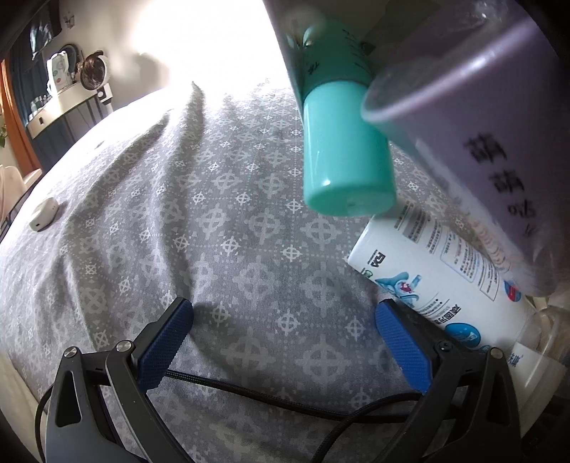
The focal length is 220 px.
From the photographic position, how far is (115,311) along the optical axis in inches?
3.96

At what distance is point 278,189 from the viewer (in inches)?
6.21

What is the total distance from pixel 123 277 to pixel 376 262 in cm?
15.1

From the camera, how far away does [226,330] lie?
9.9cm

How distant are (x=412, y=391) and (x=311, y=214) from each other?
122mm

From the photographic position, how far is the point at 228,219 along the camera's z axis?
0.464 feet

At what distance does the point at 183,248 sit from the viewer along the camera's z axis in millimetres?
128

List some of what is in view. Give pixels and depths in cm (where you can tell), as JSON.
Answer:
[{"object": "blurry purple tub", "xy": [480, 124]}, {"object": "grey patterned bed cover", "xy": [177, 213], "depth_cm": 14.6}]

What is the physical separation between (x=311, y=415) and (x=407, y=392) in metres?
0.048

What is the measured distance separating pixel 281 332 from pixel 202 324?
41 millimetres

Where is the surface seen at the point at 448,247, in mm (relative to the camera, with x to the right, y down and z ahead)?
(75, 4, 79)

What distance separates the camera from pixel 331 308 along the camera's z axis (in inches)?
4.10

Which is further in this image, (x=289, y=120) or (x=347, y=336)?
(x=289, y=120)

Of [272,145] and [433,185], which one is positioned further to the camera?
[272,145]

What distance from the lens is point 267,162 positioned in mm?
180

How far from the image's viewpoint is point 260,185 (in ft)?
0.529

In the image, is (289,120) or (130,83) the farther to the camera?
(130,83)

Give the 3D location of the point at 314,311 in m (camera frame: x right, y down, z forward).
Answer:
(0.015, 0.037, 0.104)
